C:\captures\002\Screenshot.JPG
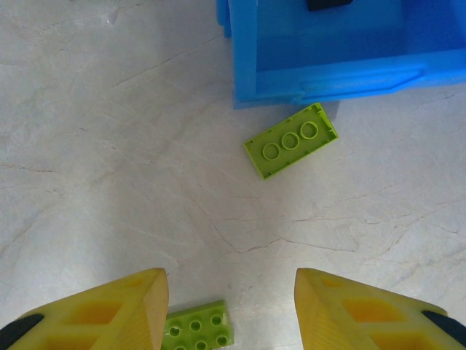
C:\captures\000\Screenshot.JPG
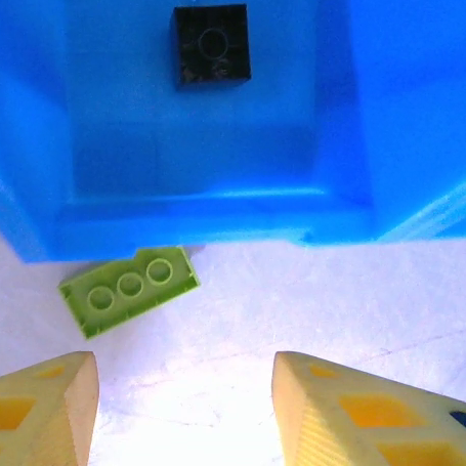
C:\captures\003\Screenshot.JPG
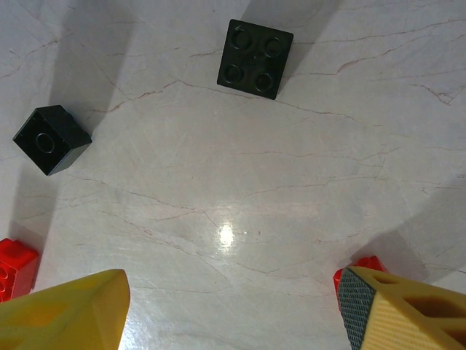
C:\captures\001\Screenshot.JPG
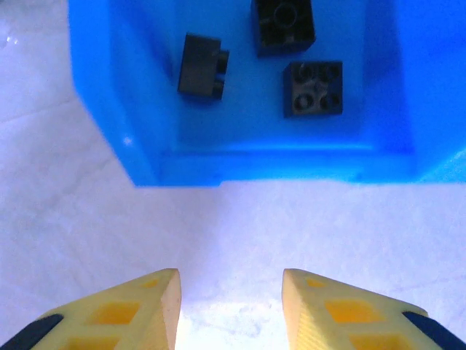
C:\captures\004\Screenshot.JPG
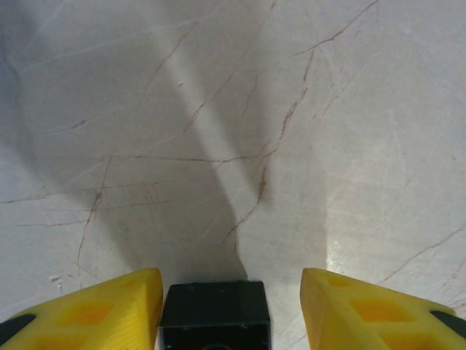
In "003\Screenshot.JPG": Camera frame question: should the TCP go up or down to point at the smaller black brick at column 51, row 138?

up

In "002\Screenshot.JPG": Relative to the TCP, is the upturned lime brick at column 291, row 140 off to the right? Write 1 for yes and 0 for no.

1

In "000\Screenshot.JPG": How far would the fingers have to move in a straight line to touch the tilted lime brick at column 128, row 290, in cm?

11.3

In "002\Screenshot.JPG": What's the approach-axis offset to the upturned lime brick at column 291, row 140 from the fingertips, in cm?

13.5

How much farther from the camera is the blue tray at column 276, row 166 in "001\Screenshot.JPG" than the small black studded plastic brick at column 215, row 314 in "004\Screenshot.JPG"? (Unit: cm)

6.1

